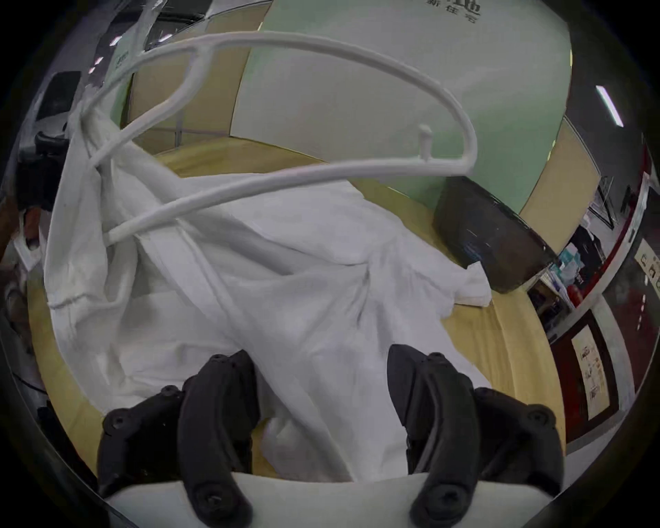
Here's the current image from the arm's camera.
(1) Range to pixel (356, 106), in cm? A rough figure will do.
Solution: I'd estimate 46cm.
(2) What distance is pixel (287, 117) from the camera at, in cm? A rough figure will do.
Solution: I'd estimate 53cm.
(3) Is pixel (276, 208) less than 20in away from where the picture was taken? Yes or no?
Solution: yes
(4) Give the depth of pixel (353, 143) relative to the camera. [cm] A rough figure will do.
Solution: Roughly 54cm from the viewpoint.
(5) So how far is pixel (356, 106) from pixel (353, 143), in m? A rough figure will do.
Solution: roughly 0.12m
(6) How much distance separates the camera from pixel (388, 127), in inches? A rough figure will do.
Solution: Approximately 19in.
